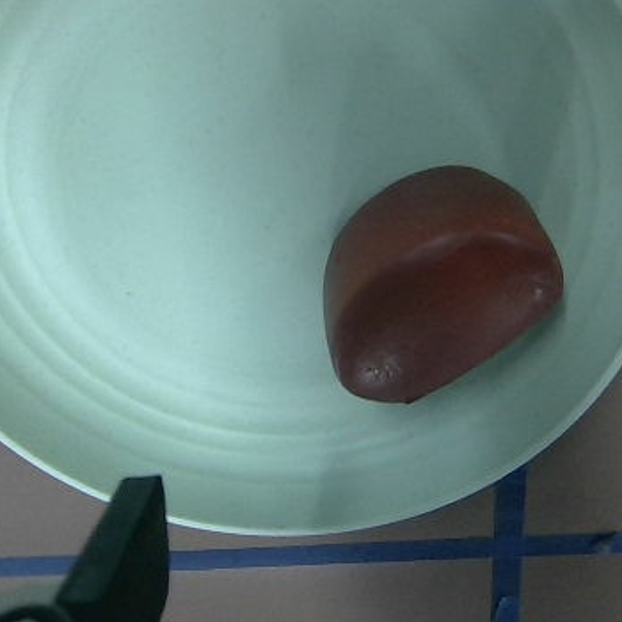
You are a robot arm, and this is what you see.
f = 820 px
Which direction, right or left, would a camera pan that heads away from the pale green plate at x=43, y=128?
Right
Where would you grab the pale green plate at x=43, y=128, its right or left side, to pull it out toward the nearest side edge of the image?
Left
